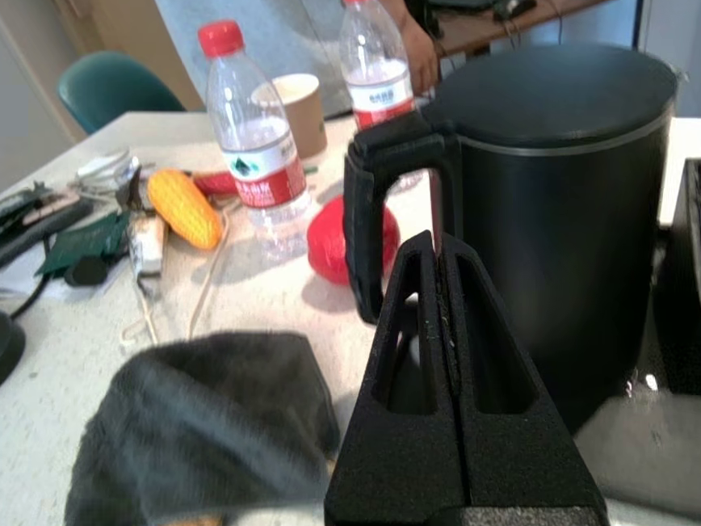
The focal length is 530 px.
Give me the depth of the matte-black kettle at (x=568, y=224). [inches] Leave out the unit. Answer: 9.6
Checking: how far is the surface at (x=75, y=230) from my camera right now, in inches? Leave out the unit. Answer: 23.6
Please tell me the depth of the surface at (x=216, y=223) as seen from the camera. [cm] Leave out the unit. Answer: 52.2
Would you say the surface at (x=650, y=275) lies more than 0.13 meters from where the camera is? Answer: yes
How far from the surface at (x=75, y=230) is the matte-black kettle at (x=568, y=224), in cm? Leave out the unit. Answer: 53.8
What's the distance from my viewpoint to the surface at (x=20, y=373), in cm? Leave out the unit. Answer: 47.4
